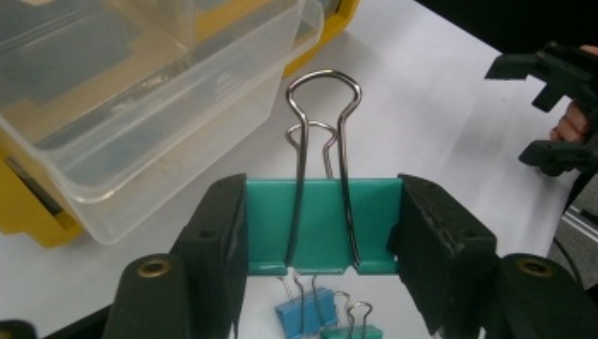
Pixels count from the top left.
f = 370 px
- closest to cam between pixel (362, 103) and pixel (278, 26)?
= pixel (278, 26)
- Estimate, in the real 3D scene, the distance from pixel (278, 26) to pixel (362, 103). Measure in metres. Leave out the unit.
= 0.278
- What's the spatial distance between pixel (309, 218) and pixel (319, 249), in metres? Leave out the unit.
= 0.008
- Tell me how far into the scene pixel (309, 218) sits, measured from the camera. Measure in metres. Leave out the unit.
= 0.091
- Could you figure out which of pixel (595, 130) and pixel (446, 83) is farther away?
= pixel (446, 83)
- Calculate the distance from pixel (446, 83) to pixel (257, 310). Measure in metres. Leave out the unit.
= 0.346
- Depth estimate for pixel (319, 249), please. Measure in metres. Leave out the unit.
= 0.090
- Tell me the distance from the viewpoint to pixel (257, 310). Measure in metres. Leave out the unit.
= 0.274
